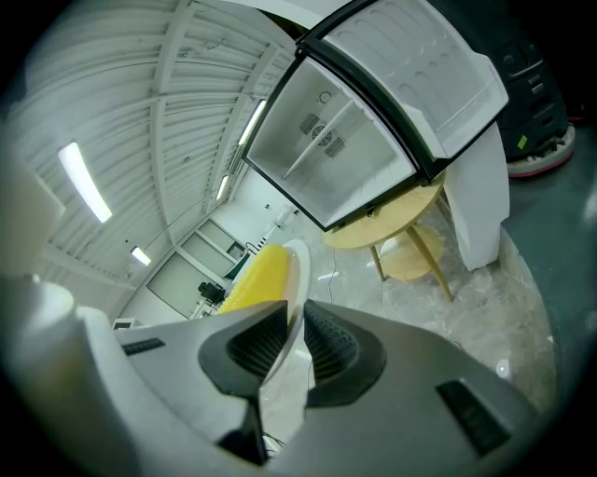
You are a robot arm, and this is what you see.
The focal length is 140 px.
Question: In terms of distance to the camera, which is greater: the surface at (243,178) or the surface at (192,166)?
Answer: surface at (243,178)

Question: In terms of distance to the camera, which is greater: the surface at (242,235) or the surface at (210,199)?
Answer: surface at (242,235)

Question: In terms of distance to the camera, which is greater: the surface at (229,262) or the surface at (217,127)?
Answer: surface at (229,262)

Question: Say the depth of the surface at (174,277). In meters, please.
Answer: 3.50

